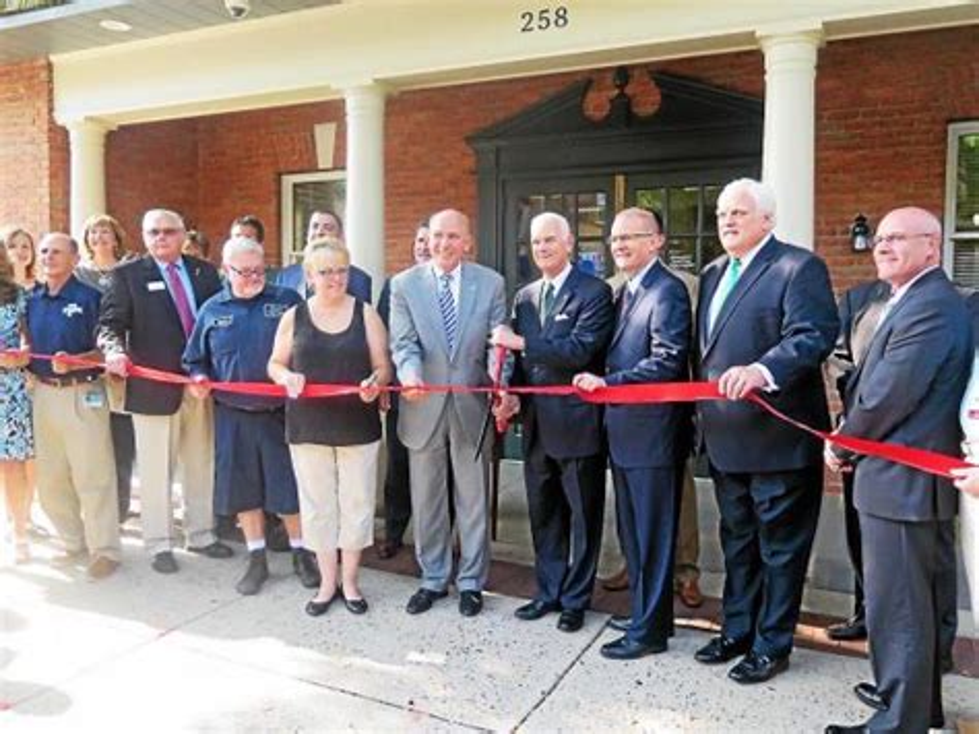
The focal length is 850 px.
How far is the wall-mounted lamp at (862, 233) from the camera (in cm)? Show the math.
Endpoints: (859, 213), (861, 252)
True span ~ 29.5 cm
Span in the image = sqrt((861 - 859)**2 + (252 - 213)**2) = 39 px
Depth = focal length * true span / span in the image = 850 * 29.5 / 39 = 642.9 cm
